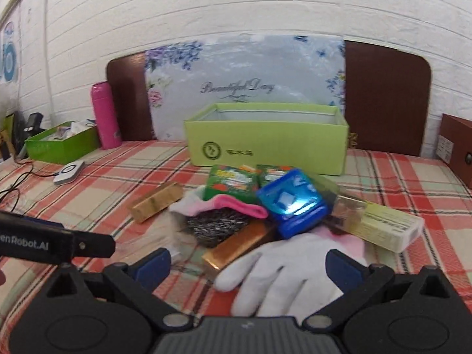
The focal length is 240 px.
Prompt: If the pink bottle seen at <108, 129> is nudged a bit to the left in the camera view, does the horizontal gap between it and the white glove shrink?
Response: no

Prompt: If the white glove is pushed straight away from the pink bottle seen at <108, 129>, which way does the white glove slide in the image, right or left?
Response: right

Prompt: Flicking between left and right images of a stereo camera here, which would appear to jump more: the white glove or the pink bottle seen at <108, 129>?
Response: the white glove

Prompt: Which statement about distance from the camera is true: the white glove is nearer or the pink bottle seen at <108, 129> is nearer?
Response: the white glove is nearer

